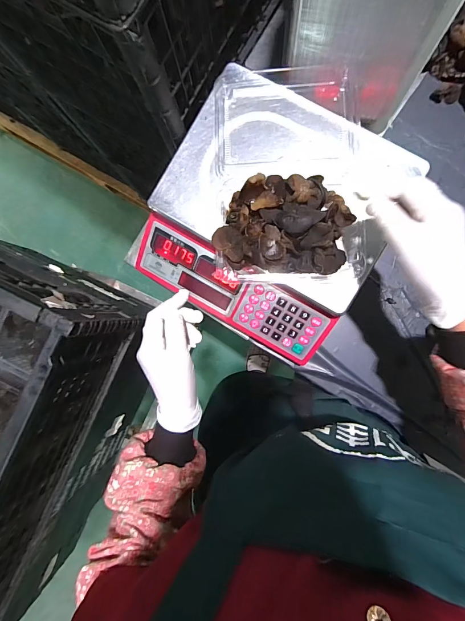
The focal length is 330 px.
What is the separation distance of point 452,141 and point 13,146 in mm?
1548

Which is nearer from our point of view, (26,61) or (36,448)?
(36,448)

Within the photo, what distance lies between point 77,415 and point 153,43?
0.46 metres

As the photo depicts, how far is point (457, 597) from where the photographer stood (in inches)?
7.41

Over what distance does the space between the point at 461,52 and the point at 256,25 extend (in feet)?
1.08

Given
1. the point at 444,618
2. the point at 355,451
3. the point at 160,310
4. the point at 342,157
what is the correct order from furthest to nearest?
the point at 342,157 → the point at 160,310 → the point at 355,451 → the point at 444,618

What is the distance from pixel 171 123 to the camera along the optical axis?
487 millimetres

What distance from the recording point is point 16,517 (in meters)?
0.41

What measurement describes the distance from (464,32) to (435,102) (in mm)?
83

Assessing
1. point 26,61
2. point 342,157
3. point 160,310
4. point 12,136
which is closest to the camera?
point 160,310

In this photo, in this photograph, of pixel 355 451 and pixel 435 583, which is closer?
pixel 435 583

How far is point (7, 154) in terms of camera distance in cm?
134.8

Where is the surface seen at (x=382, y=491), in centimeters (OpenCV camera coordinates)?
(11.2, 13.6, 24.6)

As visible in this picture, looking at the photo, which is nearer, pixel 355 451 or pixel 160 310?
pixel 355 451

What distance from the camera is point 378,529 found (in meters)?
0.22

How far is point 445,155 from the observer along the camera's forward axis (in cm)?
50.6

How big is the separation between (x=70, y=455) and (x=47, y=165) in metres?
1.29

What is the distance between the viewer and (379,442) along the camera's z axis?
1.004 ft

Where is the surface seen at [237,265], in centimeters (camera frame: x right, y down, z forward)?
(0.6, -5.3, 39.1)

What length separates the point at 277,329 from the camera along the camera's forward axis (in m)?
0.47

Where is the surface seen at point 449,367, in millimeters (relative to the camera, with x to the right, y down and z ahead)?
(208, 54, 314)

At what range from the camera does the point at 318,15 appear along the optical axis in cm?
35.6

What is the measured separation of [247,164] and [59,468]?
49.0 centimetres
